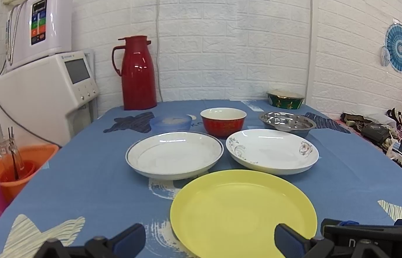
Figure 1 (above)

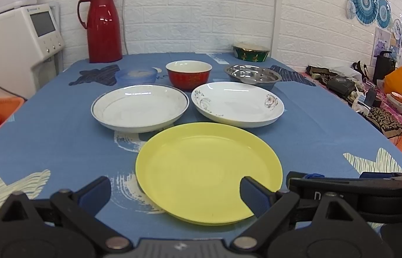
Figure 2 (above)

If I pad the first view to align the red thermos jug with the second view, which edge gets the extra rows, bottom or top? bottom
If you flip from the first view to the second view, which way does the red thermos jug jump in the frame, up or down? up
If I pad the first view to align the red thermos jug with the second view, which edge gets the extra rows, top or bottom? bottom
